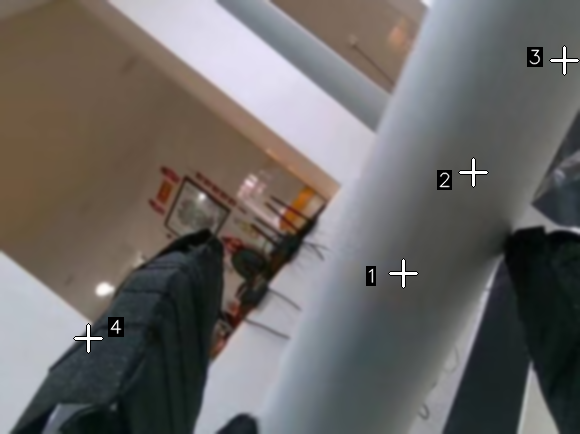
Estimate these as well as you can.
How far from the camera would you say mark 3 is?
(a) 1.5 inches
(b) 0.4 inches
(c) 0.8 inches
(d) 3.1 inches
d
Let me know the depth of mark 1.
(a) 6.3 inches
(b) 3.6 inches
b
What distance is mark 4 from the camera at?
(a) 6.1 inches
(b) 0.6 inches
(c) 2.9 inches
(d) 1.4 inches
c
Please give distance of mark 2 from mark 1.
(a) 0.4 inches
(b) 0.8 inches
b
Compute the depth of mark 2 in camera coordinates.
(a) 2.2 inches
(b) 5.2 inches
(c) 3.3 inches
c
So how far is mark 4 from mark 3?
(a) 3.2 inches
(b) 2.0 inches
a
